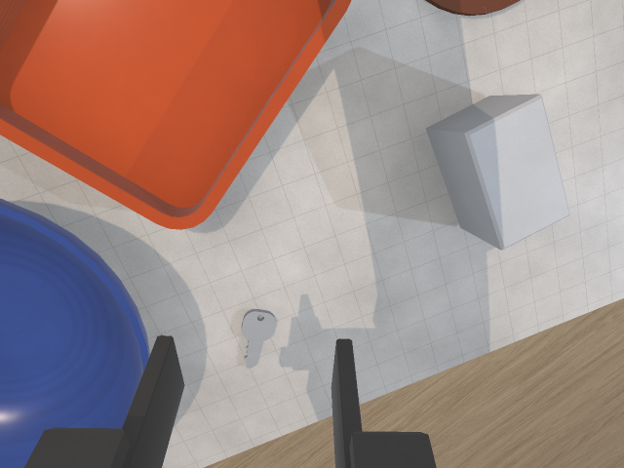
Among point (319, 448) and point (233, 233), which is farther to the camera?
point (319, 448)

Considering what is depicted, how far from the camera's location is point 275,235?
8.91 inches

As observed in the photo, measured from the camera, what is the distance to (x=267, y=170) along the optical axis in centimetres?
21.5

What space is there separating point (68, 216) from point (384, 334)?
0.191m

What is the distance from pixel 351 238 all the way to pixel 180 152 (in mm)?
103

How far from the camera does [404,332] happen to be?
261 mm

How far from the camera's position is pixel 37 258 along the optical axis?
203 mm

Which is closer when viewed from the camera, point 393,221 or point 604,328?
point 393,221

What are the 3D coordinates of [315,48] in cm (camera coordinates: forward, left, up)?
(18.0, -0.2, 8.2)

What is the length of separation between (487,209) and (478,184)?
13 mm

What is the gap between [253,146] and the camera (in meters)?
0.188

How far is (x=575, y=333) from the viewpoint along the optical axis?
1172 mm

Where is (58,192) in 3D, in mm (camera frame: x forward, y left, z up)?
(200, 125, 20)

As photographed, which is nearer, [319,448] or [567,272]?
[567,272]

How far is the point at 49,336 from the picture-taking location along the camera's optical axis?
21.7cm

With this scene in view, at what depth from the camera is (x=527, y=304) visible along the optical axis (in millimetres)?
271
